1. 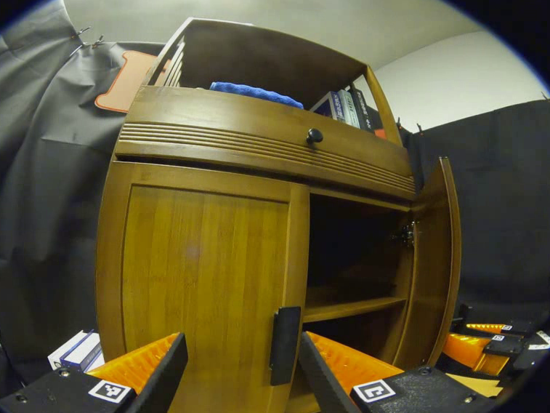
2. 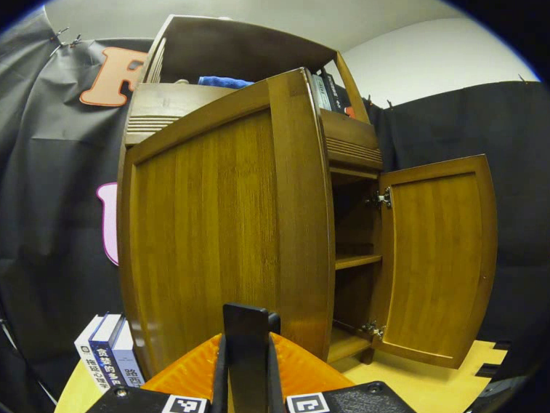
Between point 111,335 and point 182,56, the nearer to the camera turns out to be point 111,335.
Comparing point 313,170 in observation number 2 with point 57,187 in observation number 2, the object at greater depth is point 57,187 in observation number 2.
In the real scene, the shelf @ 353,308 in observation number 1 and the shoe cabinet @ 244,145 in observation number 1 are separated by 346 mm, point to point.
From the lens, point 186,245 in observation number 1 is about 241 mm away.
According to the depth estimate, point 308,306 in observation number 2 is 136 mm from the camera.
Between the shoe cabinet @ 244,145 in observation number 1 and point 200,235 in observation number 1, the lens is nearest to point 200,235 in observation number 1.
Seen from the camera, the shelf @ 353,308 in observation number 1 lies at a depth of 357 mm.
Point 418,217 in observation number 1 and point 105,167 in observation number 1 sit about 780 mm from each other.
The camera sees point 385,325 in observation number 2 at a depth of 470 mm.
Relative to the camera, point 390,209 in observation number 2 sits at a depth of 499 mm.
